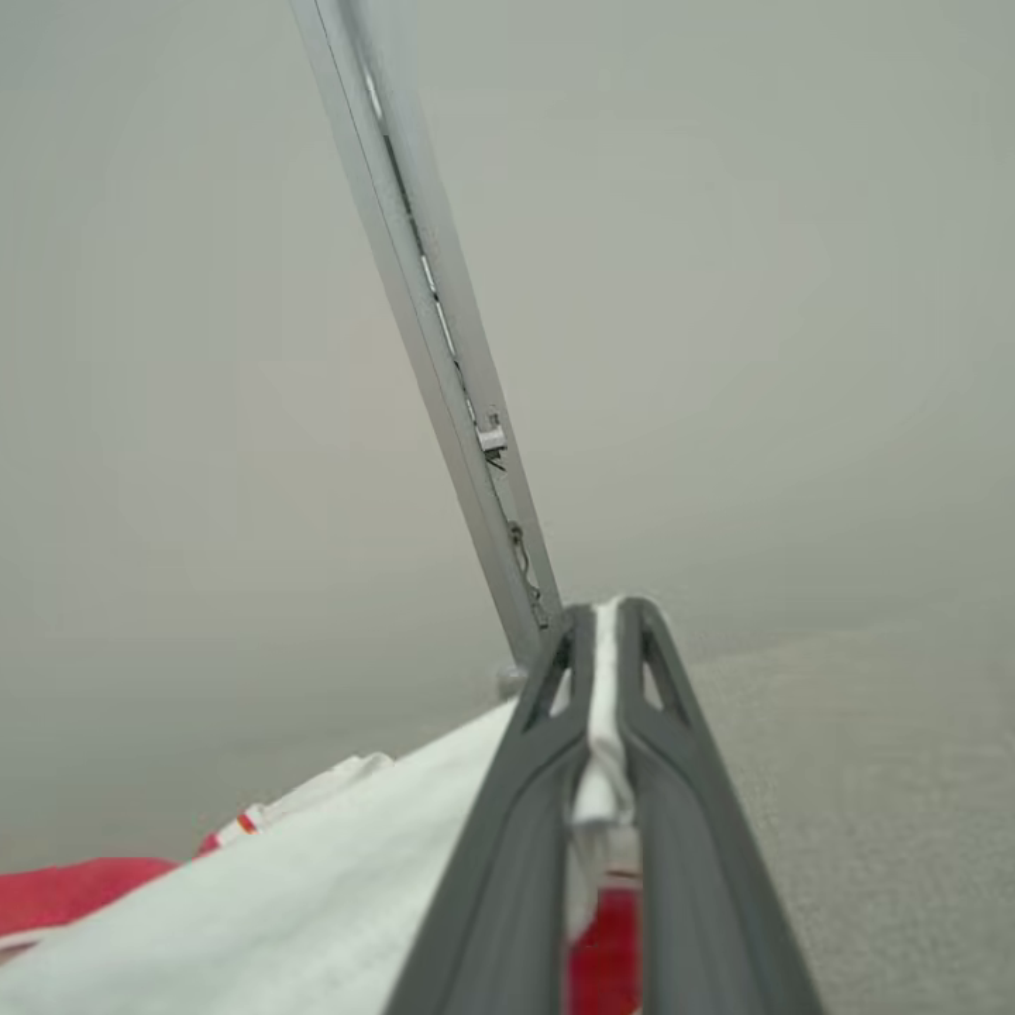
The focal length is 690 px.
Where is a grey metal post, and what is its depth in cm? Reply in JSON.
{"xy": [368, 100], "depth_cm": 56.4}
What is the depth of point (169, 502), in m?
0.668
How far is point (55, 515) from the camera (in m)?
0.668
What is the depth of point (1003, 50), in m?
0.549
